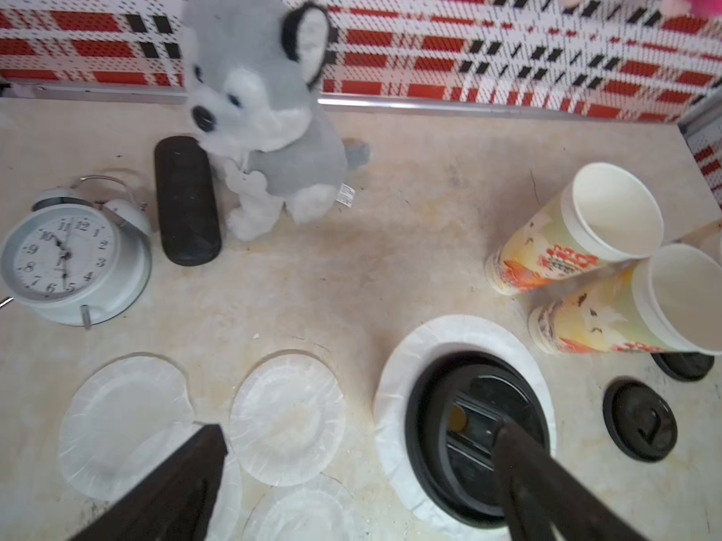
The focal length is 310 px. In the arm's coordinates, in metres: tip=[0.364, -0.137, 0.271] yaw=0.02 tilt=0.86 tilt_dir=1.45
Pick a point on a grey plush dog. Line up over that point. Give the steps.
Grey plush dog: pixel (251, 46)
Spot straight below the gripper: (319, 410)
Offset right in the image ≈ -0.067 m
Offset up in the image ≈ 0.225 m
Image right, in the arm's axes = (cos(yaw), sin(yaw)) = (cos(0.02), sin(0.02)) = (1.000, 0.020)
Image up, in the arm's axes = (-sin(yaw), cos(yaw)) = (-0.020, 1.000)
Move = offset right × image right + offset up × image up = -0.067 × (1.000, 0.020) + 0.225 × (-0.020, 1.000) = (-0.072, 0.224) m
New position = tip + move = (0.364, -0.137) + (-0.072, 0.224) = (0.292, 0.087) m
Distance to move = √((-0.072)² + 0.224²) = 0.235 m
Lined up already (within 0.02 m)? 0.235 ≥ 0.02, so no
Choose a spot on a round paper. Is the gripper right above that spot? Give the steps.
Round paper: pixel (287, 418)
Spot straight below the gripper: (319, 410)
Offset right in the image ≈ -0.034 m
Offset up in the image ≈ -0.006 m
Image right, in the arm's axes = (cos(yaw), sin(yaw)) = (cos(0.02), sin(0.02)) = (1.000, 0.020)
Image up, in the arm's axes = (-sin(yaw), cos(yaw)) = (-0.020, 1.000)
Move = offset right × image right + offset up × image up = -0.034 × (1.000, 0.020) + (-0.006) × (-0.020, 1.000) = (-0.034, -0.007) m
New position = tip + move = (0.364, -0.137) + (-0.034, -0.007) = (0.330, -0.144) m
Distance to move = √((-0.034)² + (-0.007)²) = 0.035 m
Lined up (within 0.02 m)? 0.035 ≥ 0.02, so no
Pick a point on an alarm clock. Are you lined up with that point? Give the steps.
Alarm clock: pixel (77, 250)
Spot straight below the gripper: (319, 410)
Offset right in the image ≈ -0.252 m
Offset up in the image ≈ 0.142 m
Image right, in the arm's axes = (cos(yaw), sin(yaw)) = (cos(0.02), sin(0.02)) = (1.000, 0.020)
Image up, in the arm's axes = (-sin(yaw), cos(yaw)) = (-0.020, 1.000)
Move = offset right × image right + offset up × image up = -0.252 × (1.000, 0.020) + 0.142 × (-0.020, 1.000) = (-0.255, 0.137) m
New position = tip + move = (0.364, -0.137) + (-0.255, 0.137) = (0.109, 0.000) m
Distance to move = √((-0.255)² + 0.137²) = 0.289 m
Lined up (within 0.02 m)? 0.289 ≥ 0.02, so no
